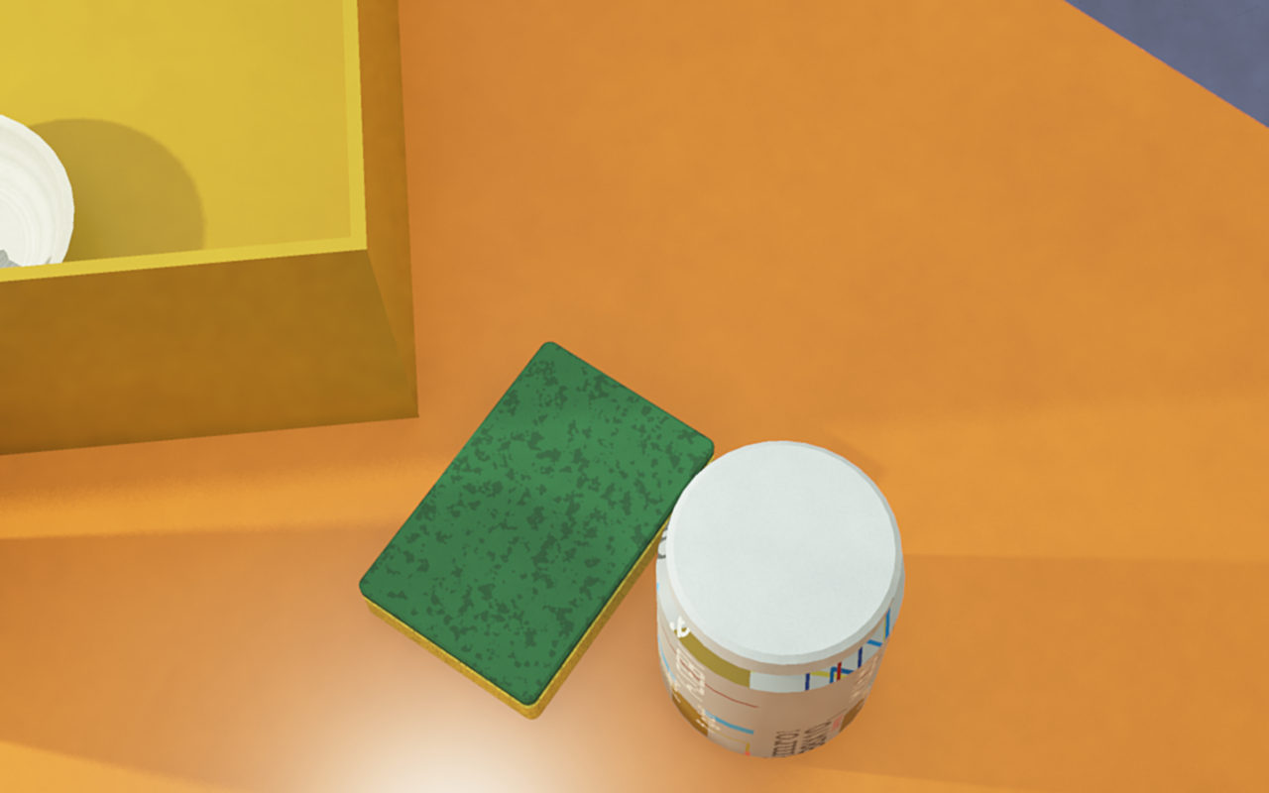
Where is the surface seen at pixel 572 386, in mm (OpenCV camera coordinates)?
(-20, -3, 621)

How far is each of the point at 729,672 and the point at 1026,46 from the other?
0.294 m

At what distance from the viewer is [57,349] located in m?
0.574

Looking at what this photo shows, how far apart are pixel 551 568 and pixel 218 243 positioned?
175mm

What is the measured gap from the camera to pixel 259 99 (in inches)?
27.25

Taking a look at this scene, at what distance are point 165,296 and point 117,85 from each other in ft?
0.580

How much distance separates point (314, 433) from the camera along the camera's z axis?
2.108ft

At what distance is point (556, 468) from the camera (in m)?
0.610

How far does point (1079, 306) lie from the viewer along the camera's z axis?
656 mm

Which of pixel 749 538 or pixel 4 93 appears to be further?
pixel 4 93

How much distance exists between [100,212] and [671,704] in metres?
0.266

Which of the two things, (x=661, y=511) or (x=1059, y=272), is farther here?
(x=1059, y=272)

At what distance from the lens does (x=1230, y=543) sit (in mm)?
621

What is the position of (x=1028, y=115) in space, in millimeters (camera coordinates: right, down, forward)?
(141, -101, 687)

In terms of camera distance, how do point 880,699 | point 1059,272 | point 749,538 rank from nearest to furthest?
point 749,538, point 880,699, point 1059,272

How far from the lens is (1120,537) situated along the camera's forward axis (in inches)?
24.52

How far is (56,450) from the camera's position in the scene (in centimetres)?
64.2
